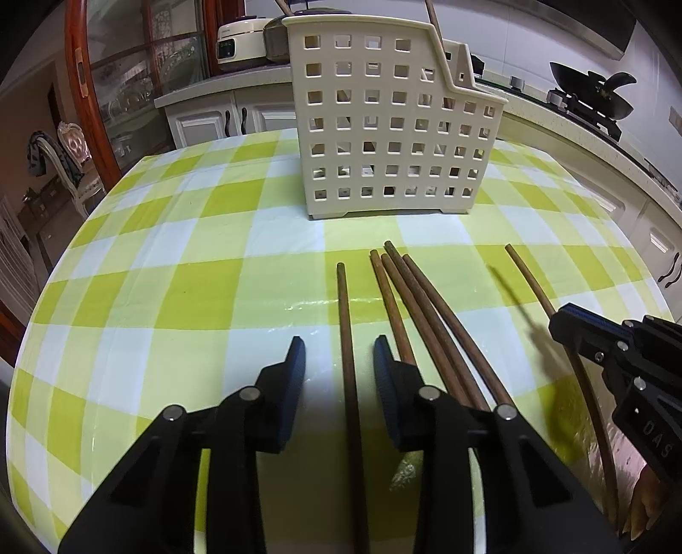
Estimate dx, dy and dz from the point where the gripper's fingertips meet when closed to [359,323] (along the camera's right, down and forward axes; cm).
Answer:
(1.1, -1.2, 1.2)

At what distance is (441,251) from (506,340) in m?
0.08

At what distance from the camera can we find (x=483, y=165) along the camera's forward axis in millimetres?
167

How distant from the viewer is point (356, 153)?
0.16 m

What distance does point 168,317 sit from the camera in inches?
5.65

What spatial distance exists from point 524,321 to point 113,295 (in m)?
0.30

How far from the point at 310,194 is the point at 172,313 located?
0.413ft

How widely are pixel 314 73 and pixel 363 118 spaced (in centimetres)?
4.2

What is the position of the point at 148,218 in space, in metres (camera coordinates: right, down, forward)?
(-0.203, -0.066, 0.219)

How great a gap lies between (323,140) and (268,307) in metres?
0.11

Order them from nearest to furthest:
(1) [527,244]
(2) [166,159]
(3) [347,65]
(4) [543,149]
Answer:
1. (3) [347,65]
2. (1) [527,244]
3. (2) [166,159]
4. (4) [543,149]

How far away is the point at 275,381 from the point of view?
3.21 inches

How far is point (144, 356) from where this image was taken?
0.12 m

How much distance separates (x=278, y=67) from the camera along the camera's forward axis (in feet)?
1.54

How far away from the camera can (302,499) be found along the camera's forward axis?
0.08 metres

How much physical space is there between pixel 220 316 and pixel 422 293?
0.395 feet

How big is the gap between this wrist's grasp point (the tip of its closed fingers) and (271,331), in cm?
3.9

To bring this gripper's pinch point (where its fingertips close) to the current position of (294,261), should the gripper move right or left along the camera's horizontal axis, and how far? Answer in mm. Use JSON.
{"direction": "left", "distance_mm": 30}

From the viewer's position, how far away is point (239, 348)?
13.2 cm

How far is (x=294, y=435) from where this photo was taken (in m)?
0.10

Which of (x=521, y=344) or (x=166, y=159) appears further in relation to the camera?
(x=166, y=159)

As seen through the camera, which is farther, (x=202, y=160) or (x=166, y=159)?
(x=166, y=159)

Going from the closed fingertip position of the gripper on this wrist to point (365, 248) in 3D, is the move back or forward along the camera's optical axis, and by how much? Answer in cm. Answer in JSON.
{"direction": "forward", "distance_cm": 4.9}

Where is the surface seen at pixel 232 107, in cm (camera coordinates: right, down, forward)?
(-30.8, -49.4, 58.6)

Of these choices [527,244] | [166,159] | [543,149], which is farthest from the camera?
[543,149]

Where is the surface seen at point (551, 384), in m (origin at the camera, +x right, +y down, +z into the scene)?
(0.125, 0.061, 0.110)

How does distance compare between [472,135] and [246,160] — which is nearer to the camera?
[472,135]
